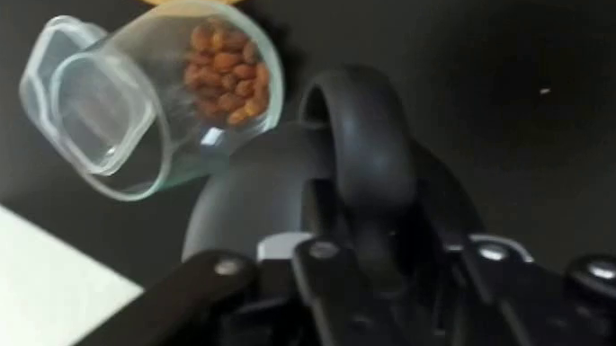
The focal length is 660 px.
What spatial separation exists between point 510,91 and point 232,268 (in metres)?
0.23

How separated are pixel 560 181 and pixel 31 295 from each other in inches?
15.28

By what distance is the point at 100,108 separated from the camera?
0.34 meters

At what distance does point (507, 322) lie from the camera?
10.4cm

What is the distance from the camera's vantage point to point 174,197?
460 millimetres

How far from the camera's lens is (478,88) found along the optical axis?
32.1 cm

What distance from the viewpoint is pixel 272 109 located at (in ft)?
1.19

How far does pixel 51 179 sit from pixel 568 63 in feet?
1.31

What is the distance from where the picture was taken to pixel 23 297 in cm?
49.4

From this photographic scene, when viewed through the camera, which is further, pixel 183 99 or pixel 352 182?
pixel 183 99

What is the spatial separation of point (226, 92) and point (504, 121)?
0.479ft

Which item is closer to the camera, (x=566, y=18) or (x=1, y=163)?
(x=566, y=18)

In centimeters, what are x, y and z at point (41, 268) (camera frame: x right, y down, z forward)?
(-21.9, 7.9, 52.8)

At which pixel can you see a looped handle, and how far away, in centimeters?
[365,133], 15.5 centimeters

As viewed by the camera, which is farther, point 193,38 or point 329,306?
point 193,38

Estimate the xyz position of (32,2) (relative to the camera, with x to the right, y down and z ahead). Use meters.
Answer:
(-0.194, -0.121, 0.448)

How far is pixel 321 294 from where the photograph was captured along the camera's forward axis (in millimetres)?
108

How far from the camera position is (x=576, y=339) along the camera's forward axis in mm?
100
